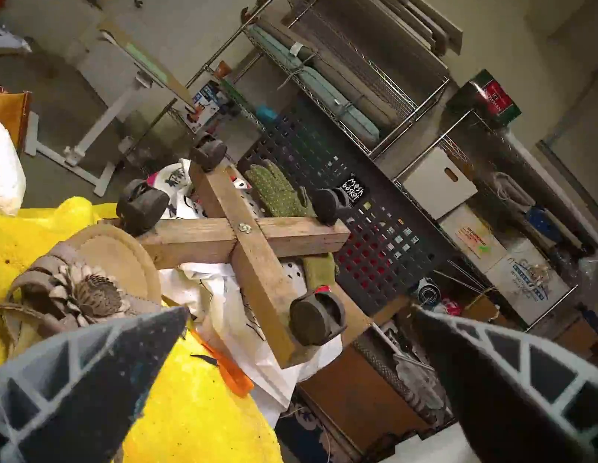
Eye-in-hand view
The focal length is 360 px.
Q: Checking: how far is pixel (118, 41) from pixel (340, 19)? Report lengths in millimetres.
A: About 1452 millimetres.
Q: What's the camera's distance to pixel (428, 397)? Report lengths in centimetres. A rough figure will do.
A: Depth: 168 centimetres.
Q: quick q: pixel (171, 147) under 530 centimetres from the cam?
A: Yes
